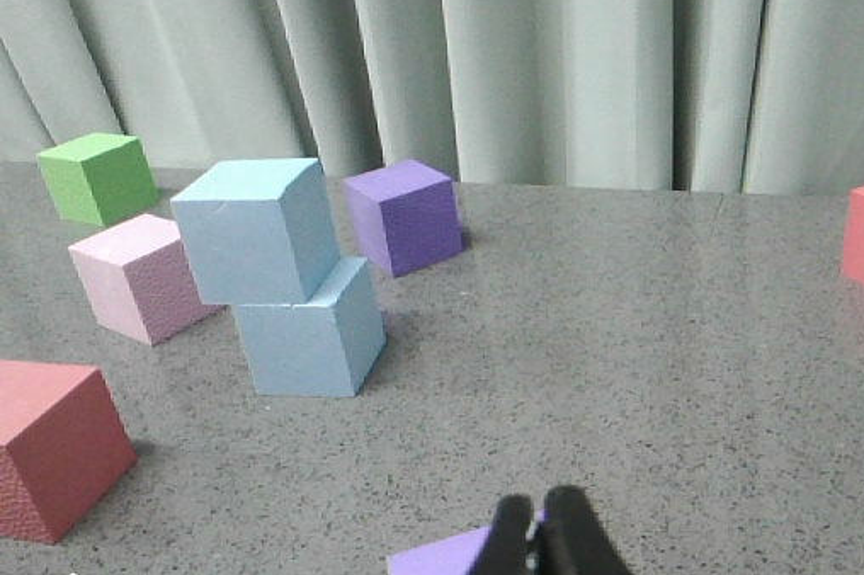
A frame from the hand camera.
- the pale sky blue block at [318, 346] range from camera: 18.4 inches
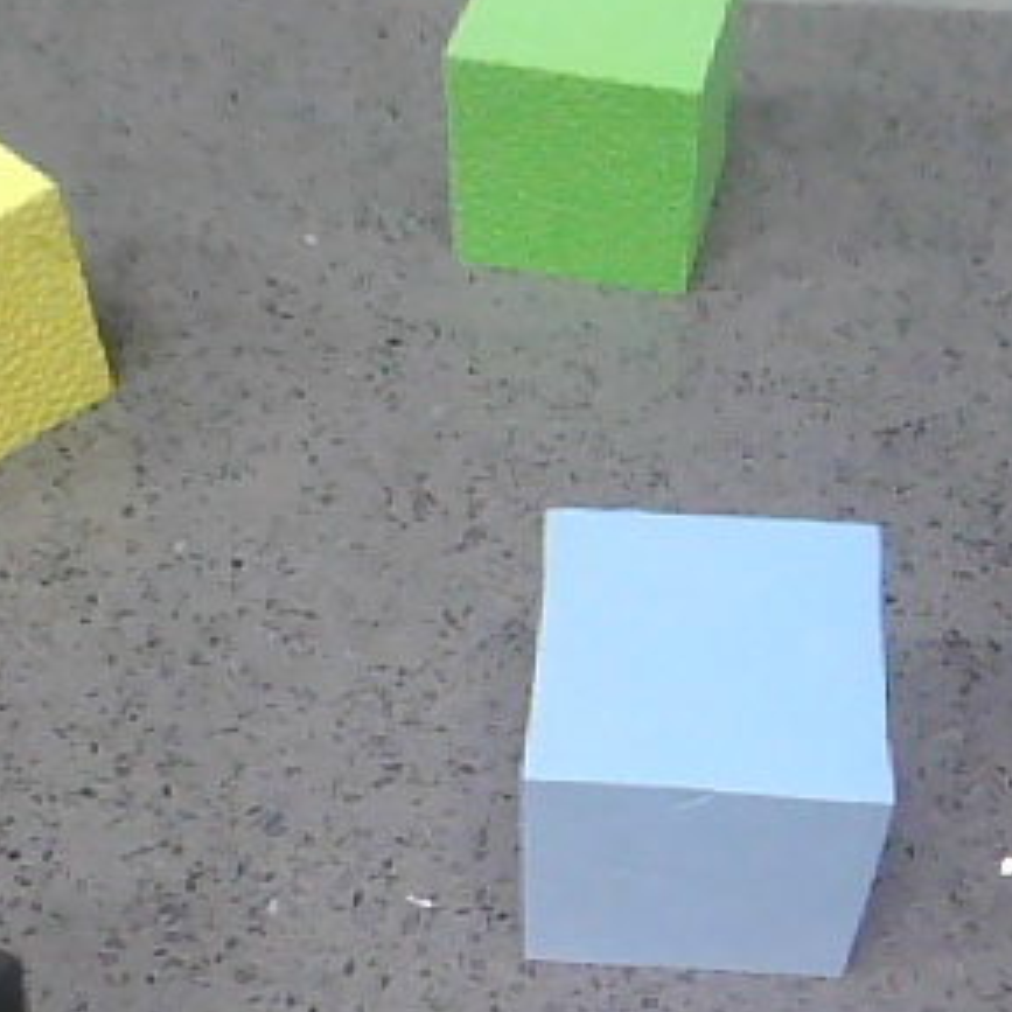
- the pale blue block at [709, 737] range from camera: 10.9 inches
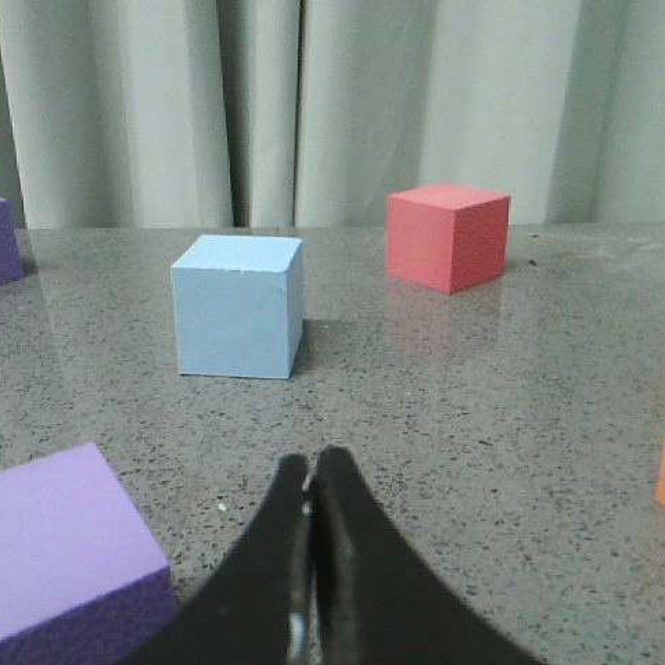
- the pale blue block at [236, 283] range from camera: 13.5 inches
